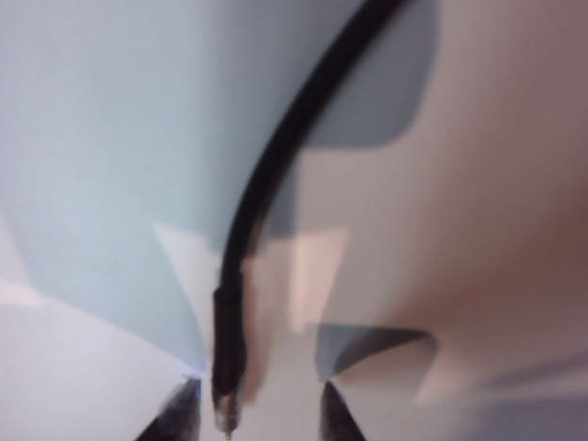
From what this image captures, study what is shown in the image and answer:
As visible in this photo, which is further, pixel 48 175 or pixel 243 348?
pixel 243 348

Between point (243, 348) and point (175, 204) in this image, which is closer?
point (175, 204)

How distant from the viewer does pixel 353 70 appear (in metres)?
0.064

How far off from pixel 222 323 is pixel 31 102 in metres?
0.059

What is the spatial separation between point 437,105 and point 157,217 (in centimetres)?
5.5

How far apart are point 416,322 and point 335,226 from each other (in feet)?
0.111

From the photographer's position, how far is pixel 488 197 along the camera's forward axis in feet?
0.252

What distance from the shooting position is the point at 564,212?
0.255 ft

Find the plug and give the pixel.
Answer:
[227,414]

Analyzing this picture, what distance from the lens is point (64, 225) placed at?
0.286 ft

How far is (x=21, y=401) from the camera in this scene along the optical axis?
135 mm

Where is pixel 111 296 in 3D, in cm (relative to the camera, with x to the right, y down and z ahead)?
(-4.2, 1.7, 10.1)

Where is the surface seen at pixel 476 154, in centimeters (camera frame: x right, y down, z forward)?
(3.0, -1.1, 7.2)

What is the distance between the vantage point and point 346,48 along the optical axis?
6.2 centimetres

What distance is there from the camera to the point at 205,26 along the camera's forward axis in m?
0.061

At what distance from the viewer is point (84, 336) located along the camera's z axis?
4.37 inches
